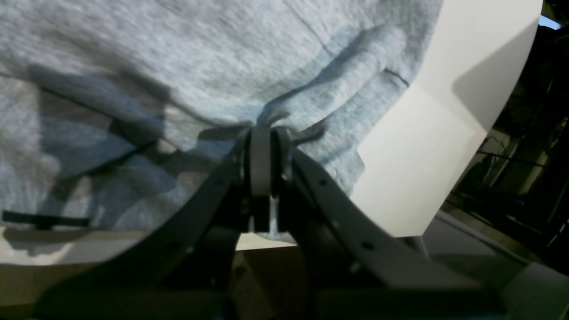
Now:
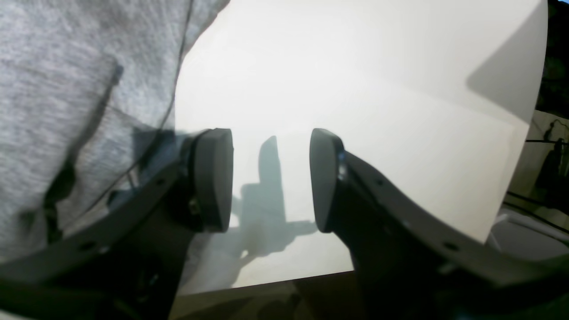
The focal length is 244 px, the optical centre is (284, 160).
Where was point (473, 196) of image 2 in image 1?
[431, 189]
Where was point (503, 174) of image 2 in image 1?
[456, 173]
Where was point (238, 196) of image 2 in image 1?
hidden
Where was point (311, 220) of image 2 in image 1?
hidden
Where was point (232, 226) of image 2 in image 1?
hidden
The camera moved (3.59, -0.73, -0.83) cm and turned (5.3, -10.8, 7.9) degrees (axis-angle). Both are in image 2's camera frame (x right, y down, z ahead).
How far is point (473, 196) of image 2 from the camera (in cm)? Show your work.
Same point in image 1: (431, 189)
Lens distortion: small
Corrected for the turn = (431, 189) rotated by (-5.3, 10.8, -7.9) degrees = (510, 191)
Shift in x = 510 - 473 = 37 px
Pixels from centre = 510 - 284 = 226 px
Depth = (focal length * move right - pixels from centre * move ahead) / shift = (244 * 3.59 - 226 * (-0.83)) / 37 = (875.96 - (-187.58)) / 37 = 1063.54 / 37 = 28.7 cm
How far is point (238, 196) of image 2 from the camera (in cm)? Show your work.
Same point in image 1: hidden, so can't triangulate
Depth by eye ~ 17.3 cm
